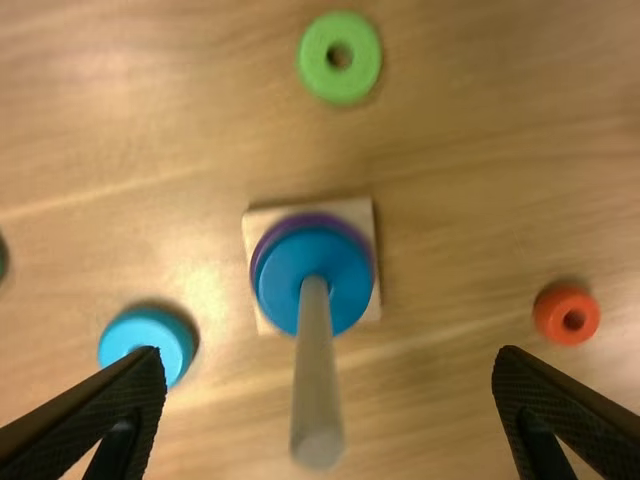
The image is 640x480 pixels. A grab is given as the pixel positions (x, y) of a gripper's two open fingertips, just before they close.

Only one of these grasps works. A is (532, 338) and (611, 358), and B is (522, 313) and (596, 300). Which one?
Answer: B

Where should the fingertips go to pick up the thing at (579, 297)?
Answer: [[535, 346], [585, 275]]

